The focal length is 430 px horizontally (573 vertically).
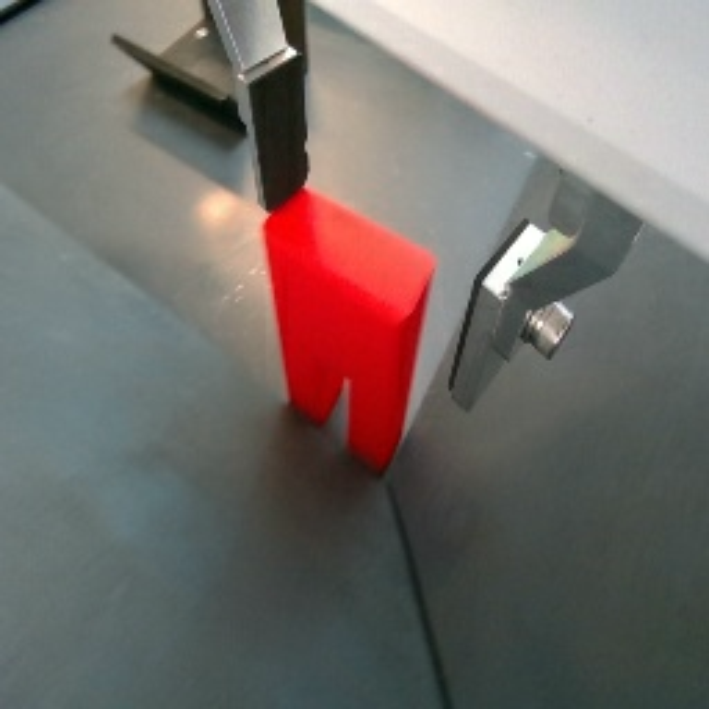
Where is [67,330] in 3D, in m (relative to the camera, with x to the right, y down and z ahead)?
(-0.127, -0.008, 0.195)

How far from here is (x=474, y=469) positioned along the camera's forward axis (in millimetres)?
178

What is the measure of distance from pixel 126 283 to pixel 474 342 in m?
0.222

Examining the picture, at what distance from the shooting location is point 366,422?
0.653 ft

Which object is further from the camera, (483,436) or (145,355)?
(145,355)

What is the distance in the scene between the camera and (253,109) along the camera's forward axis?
5.65 inches

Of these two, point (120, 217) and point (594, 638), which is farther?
point (120, 217)

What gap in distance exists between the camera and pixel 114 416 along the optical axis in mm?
164

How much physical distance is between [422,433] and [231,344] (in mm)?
122

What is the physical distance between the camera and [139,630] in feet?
0.353

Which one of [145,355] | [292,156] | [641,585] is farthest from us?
[145,355]

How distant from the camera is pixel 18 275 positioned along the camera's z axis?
0.702ft

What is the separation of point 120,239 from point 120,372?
14.3cm

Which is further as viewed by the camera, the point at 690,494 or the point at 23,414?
the point at 23,414

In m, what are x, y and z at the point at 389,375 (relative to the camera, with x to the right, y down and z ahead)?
(0.017, 0.006, 0.168)

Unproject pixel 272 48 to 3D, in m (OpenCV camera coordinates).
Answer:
(-0.025, -0.077, 0.145)

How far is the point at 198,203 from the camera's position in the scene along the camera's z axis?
316 mm

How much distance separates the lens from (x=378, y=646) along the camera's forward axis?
13.6cm

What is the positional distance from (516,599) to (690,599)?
0.044 meters

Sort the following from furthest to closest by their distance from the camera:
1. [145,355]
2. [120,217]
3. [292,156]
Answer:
[120,217] → [145,355] → [292,156]

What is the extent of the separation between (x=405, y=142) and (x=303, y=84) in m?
0.207

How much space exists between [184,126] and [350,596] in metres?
0.321

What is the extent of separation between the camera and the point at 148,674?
10.1 centimetres
